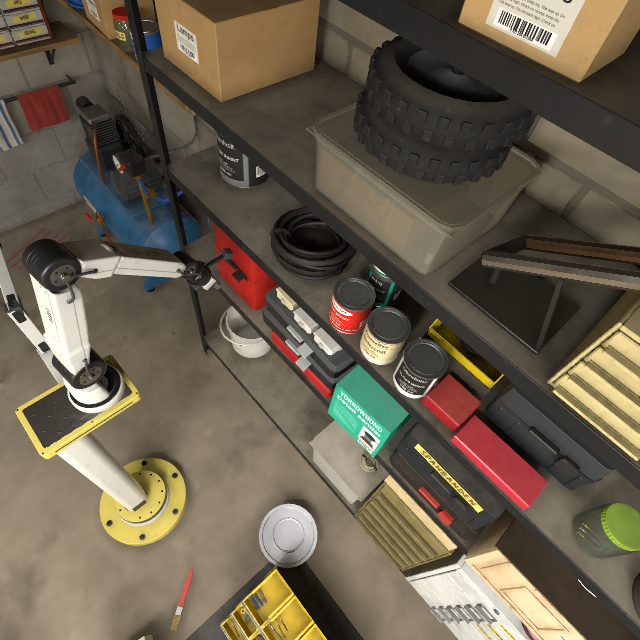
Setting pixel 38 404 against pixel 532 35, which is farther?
pixel 38 404

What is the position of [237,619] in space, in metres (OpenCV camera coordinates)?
(-0.305, 1.108, 1.622)

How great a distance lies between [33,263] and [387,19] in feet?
2.31

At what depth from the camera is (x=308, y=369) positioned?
1.43 meters

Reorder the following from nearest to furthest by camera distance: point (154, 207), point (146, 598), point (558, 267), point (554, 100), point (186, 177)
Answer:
point (554, 100) < point (558, 267) < point (186, 177) < point (146, 598) < point (154, 207)

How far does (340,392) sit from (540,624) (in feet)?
2.46

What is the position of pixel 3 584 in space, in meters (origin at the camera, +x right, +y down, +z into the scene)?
(-1.256, 1.049, 1.740)

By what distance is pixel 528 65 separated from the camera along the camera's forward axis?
0.47 m

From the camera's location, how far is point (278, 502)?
6.615 feet

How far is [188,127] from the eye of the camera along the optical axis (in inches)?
81.55

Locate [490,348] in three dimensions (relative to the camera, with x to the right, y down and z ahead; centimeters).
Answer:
(28.6, 4.8, 73.5)

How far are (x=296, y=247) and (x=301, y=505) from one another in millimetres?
1356

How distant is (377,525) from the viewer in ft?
5.52

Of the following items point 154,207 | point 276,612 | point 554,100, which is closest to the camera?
point 554,100

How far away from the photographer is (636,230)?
0.86m

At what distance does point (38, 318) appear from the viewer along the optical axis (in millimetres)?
2417

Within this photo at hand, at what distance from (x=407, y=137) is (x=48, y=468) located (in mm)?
2123

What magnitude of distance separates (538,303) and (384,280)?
391 millimetres

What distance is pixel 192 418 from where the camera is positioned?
7.198 feet

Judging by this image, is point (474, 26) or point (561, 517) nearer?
point (474, 26)

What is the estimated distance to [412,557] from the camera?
61.06 inches

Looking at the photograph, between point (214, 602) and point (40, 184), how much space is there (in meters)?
2.53

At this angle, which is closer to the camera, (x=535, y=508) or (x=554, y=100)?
(x=554, y=100)
